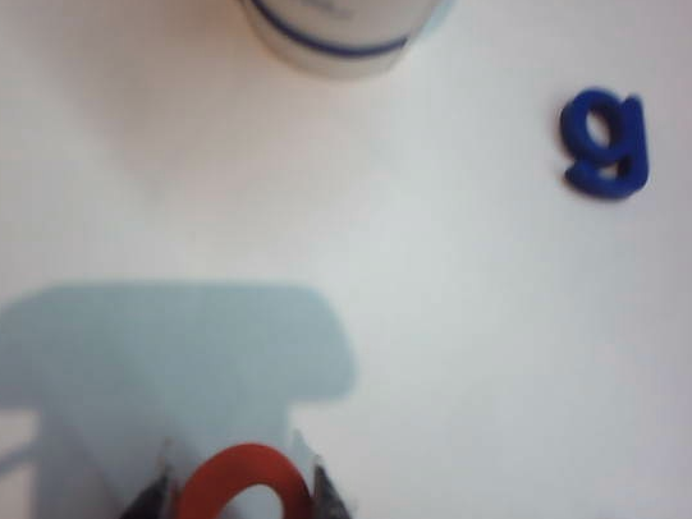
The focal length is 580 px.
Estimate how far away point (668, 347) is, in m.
0.150
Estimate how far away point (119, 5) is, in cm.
15.9
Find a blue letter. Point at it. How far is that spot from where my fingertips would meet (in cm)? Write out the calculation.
Where the fingertips would meet: at (240, 476), depth ≈ 9.6 cm
Blue letter: at (606, 139), depth ≈ 16.7 cm
Forward = object depth - fingertip depth = 16.7 - 9.6 = 7.1 cm
Right of the fingertips ≈ 9.8 cm
Down from the fingertips ≈ -6.9 cm
Total distance = √(forward² + right² + down²) = √(7.1² + 9.8² + (-6.9)²) = 13.9 cm
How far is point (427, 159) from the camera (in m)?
0.158
